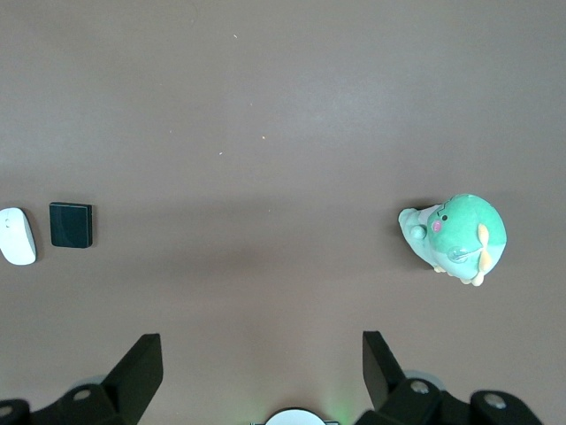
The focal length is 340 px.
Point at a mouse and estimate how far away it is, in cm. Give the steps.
Position in the image: (18, 236)
Opposite edges: (18, 208), (18, 265)
Apparent size = 265 - 208 = 57 px
Physical size ≈ 11.3 cm
Depth = focal length * physical size / apparent size = 340 * 11.3 / 57 = 67.4 cm
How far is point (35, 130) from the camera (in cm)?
62.4
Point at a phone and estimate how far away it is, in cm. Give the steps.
Position in the image: (71, 225)
Opposite edges: (70, 203), (70, 247)
Apparent size = 247 - 203 = 44 px
Physical size ≈ 8.5 cm
Depth = focal length * physical size / apparent size = 340 * 8.5 / 44 = 65.7 cm
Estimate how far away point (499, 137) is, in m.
0.608
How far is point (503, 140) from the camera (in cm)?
60.9
